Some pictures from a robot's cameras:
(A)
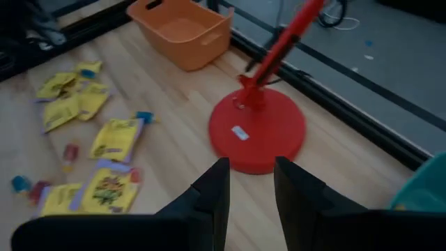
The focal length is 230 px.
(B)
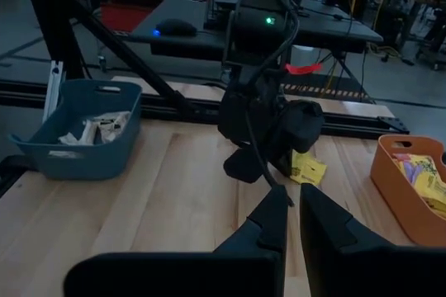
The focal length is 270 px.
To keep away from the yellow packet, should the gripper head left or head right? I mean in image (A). right
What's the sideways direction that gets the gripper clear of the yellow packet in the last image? left
